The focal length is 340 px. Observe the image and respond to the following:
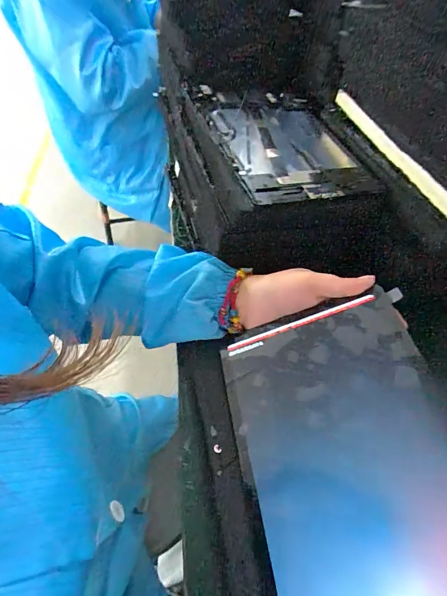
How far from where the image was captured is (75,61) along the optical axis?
0.691 metres

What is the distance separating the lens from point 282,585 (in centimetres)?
21.6

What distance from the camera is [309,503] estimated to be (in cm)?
24.3

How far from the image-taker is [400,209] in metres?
0.336

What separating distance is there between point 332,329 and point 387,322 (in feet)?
0.139

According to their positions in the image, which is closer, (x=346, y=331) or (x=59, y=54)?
(x=346, y=331)

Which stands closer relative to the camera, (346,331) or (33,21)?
(346,331)

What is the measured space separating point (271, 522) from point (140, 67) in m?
0.796

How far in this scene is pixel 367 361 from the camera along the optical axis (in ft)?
0.875

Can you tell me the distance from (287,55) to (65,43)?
50.2cm

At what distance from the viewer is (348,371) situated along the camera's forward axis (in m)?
0.270

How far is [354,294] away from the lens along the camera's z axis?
0.294 m

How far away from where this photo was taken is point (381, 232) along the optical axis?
0.365m

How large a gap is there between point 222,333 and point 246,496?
13.4 cm

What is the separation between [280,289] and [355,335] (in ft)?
0.244

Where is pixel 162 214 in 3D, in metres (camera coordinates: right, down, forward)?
(-0.185, -0.252, 1.042)

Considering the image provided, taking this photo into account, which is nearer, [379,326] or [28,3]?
[379,326]

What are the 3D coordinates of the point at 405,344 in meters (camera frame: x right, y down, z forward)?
(0.138, 0.035, 0.260)

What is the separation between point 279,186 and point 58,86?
2.352 ft

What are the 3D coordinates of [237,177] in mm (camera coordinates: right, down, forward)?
(13, -112, 319)

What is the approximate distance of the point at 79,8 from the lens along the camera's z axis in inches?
25.22

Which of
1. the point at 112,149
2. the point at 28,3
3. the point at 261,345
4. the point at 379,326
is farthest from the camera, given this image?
the point at 112,149

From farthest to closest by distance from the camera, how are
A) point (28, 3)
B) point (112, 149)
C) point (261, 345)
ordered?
1. point (112, 149)
2. point (28, 3)
3. point (261, 345)
